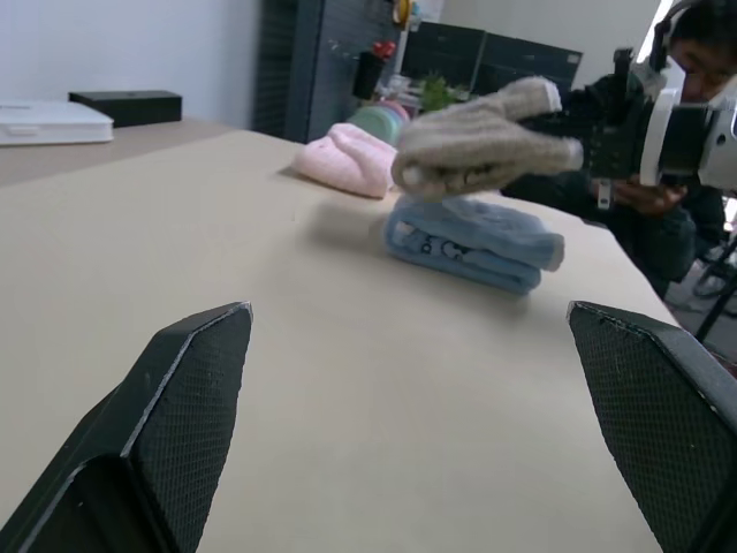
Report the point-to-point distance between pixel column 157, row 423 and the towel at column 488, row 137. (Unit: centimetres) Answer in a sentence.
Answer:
It's about 30.8 cm.
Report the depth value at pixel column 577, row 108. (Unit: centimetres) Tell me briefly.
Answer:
Somewhere near 31.8 cm.
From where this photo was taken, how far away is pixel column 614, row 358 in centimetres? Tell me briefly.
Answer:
8.2 cm from the camera.
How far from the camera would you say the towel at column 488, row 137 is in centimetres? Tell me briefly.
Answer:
32.1 cm, roughly.
